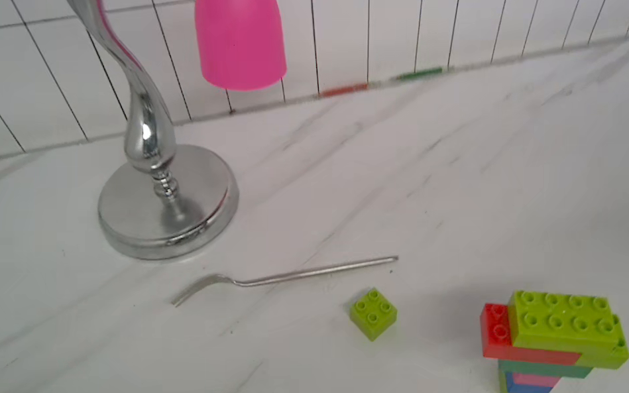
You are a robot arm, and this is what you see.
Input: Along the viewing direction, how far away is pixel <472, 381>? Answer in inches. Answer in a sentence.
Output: The distance from the camera to pixel <472, 381> is 14.5 in.
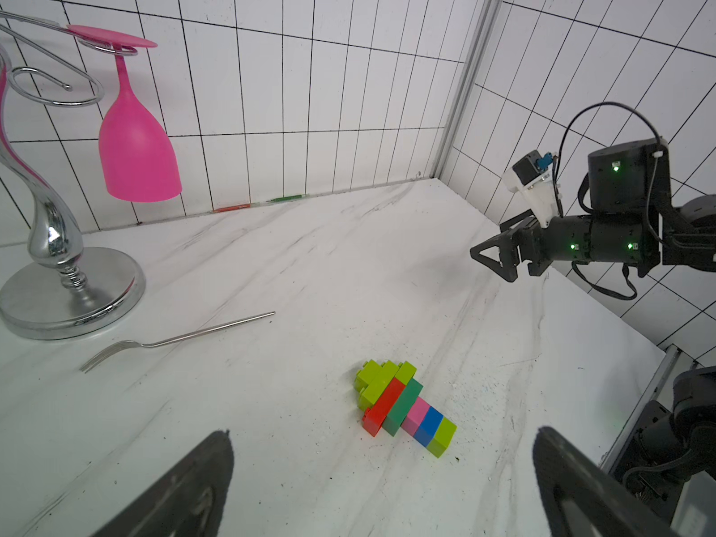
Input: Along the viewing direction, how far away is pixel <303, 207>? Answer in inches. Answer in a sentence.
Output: The distance from the camera to pixel <303, 207> is 26.4 in.
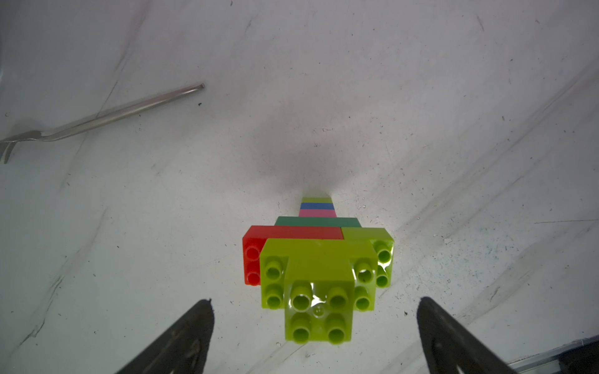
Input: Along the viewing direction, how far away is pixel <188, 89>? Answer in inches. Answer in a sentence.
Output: The distance from the camera to pixel <188, 89> is 7.6 in.
